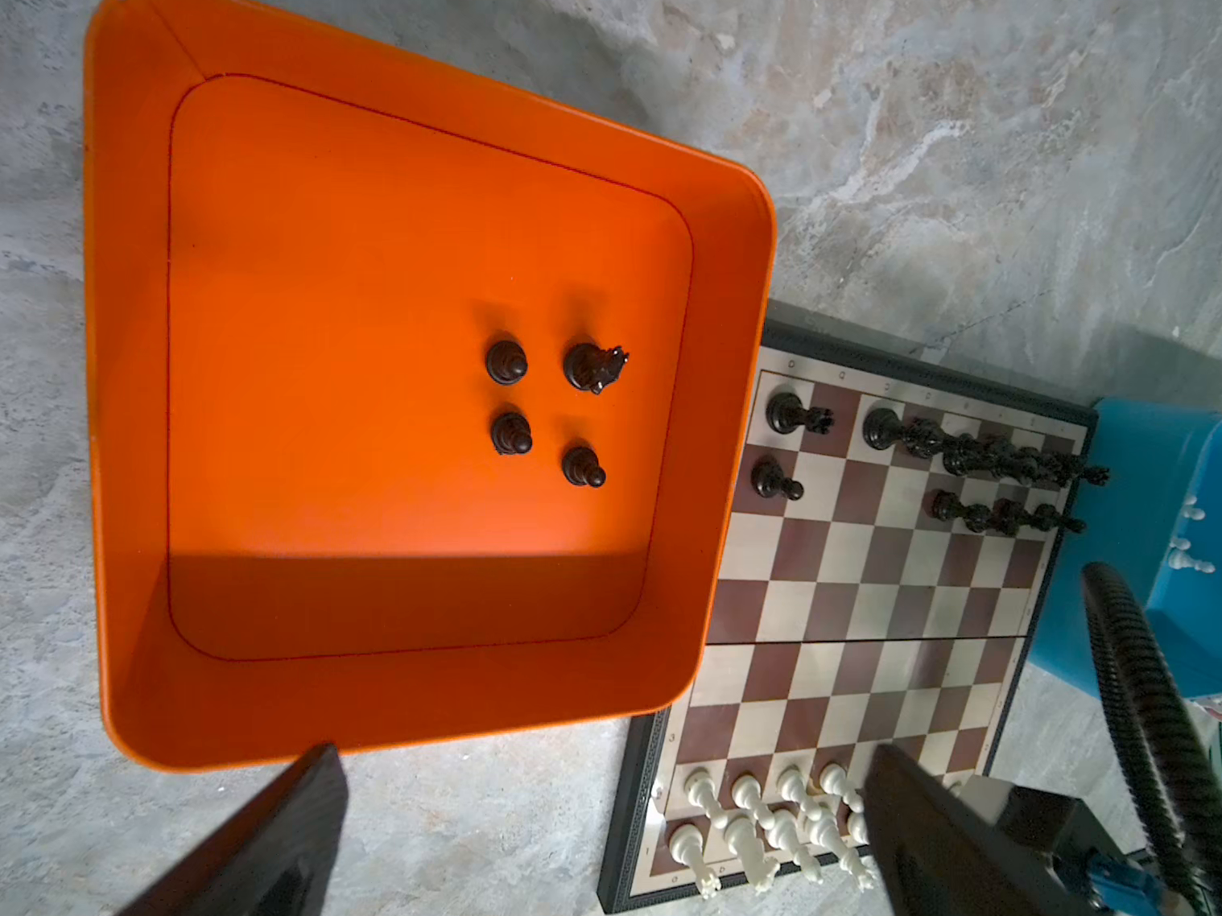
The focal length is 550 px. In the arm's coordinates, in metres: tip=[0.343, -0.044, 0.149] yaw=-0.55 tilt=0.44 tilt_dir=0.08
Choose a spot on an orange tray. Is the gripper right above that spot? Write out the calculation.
Orange tray: at (365, 583)
Where the gripper would land: (475, 522)
Error right in the picture ≈ -0.043 m
Error up in the picture ≈ -0.017 m
Picture right, in the arm's axes = (cos(yaw), sin(yaw)) = (cos(-0.55), sin(-0.55)) = (0.853, -0.523)
Picture up, in the arm's axes = (-sin(yaw), cos(yaw)) = (0.523, 0.853)
Move = error right × picture right + error up × picture up = -0.043 × (0.853, -0.523) + (-0.017) × (0.523, 0.853) = (-0.046, 0.008) m
Target = tip + move = (0.343, -0.044) + (-0.046, 0.008) = (0.297, -0.036) m
Length of the move = √((-0.046)² + 0.008²) = 0.047 m
Lined up (within 0.02 m)? 0.047 ≥ 0.02, so no
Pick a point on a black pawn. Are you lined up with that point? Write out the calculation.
Black pawn: at (504, 359)
Where the gripper would land: (475, 522)
Error right in the picture ≈ 0.013 m
Error up in the picture ≈ 0.062 m
Picture right, in the arm's axes = (cos(yaw), sin(yaw)) = (cos(-0.55), sin(-0.55)) = (0.853, -0.523)
Picture up, in the arm's axes = (-sin(yaw), cos(yaw)) = (0.523, 0.853)
Move = error right × picture right + error up × picture up = 0.013 × (0.853, -0.523) + 0.062 × (0.523, 0.853) = (0.044, 0.046) m
Target = tip + move = (0.343, -0.044) + (0.044, 0.046) = (0.387, 0.002) m
Length of the move = √(0.044² + 0.046²) = 0.064 m
Lined up (within 0.02 m)? 0.064 ≥ 0.02, so no
